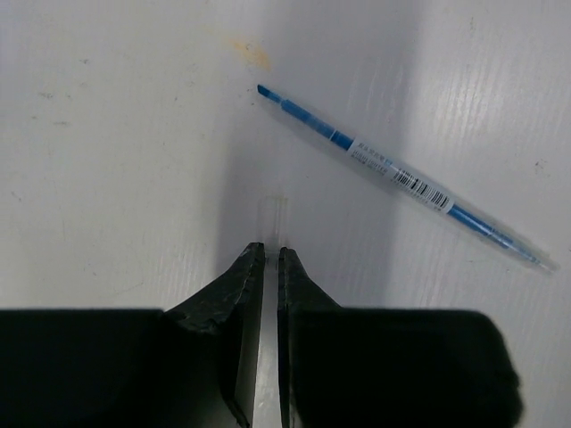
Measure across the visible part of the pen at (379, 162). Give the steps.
Physical size: about 14.9 cm
Endpoints: (258, 89), (555, 269)
Size in the image = sqrt((555 - 258)^2 + (269 - 89)^2) = 347 px
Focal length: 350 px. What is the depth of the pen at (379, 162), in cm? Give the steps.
Depth = focal length * physical size / size in the image = 350 * 14.9 / 347 = 15.0 cm
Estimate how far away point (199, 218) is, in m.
0.15
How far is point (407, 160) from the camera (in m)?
0.15
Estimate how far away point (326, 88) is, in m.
0.15
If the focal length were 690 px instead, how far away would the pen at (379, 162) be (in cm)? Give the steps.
Depth = focal length * physical size / size in the image = 690 * 14.9 / 347 = 29.6 cm
